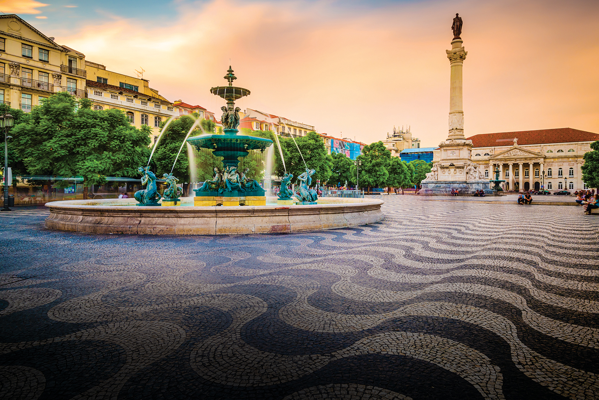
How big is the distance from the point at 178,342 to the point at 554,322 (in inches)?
171

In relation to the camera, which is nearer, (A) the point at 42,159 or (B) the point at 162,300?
(B) the point at 162,300

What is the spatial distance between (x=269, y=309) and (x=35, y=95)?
46.4 meters

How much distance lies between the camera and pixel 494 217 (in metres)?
16.2

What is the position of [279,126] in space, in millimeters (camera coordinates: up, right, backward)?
(17835, -4672, -75658)

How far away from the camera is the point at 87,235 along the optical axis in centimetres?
1038

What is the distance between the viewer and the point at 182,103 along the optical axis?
56473mm

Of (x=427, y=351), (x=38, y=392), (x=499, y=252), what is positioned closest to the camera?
(x=38, y=392)

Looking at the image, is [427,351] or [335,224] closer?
[427,351]

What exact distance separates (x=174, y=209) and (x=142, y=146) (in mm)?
23572

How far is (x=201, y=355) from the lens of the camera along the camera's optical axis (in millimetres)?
3073

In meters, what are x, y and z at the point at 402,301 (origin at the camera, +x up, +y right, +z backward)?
(-1.42, 1.46, -4.48)

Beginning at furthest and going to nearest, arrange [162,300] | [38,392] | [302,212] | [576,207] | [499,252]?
1. [576,207]
2. [302,212]
3. [499,252]
4. [162,300]
5. [38,392]

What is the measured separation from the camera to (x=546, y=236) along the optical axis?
1004 centimetres

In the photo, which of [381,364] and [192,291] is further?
[192,291]

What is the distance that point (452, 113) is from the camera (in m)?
47.3

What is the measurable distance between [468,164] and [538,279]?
4677cm

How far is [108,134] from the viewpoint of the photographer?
2599 cm

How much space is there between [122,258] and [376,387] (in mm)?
6417

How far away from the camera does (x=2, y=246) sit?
8.37 meters

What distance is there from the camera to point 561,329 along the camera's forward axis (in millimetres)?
3608

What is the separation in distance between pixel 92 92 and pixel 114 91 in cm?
266

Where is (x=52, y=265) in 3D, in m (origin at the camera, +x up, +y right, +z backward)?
(-1.30, -4.93, -6.46)
